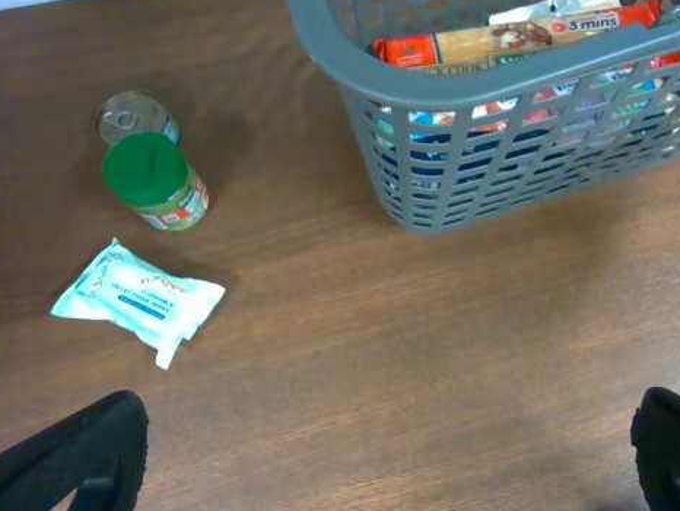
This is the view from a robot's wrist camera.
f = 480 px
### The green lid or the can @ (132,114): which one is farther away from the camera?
can

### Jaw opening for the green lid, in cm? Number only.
6.4

